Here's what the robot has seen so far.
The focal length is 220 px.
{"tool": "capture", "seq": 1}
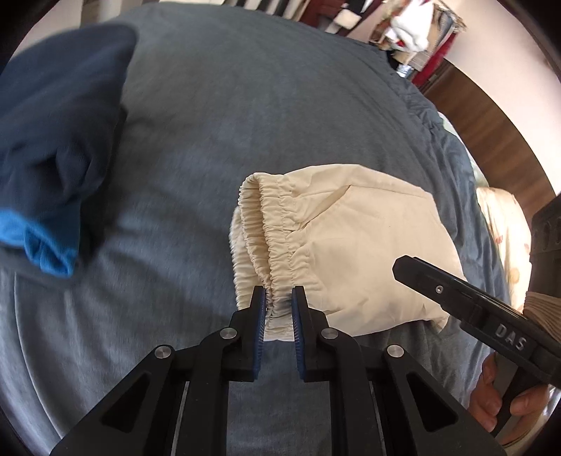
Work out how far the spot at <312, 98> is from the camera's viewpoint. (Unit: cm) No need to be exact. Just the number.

35

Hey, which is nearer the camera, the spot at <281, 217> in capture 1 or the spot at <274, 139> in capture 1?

spot at <281, 217> in capture 1

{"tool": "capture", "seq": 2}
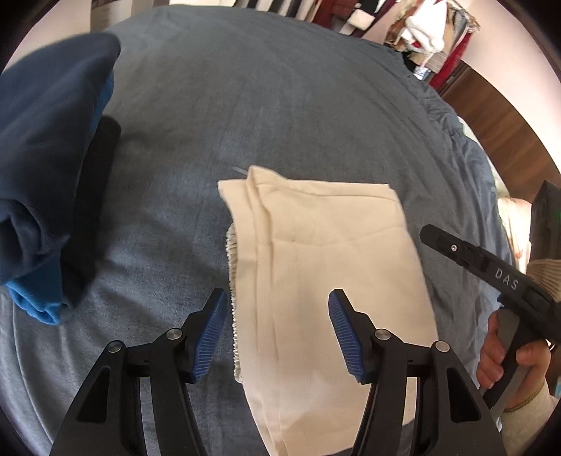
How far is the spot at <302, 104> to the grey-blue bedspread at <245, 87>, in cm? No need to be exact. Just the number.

9

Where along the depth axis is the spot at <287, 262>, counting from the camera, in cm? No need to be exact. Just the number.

15

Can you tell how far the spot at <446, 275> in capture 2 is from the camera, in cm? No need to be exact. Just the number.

23

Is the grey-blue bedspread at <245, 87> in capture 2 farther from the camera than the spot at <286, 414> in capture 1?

yes

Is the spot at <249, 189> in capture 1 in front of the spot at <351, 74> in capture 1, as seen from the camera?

yes

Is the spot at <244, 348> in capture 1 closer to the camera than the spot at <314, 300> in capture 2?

yes

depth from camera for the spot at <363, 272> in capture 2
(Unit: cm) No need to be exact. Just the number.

17

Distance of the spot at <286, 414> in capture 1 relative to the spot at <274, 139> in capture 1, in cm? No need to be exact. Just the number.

30

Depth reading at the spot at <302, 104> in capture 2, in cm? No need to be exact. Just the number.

27

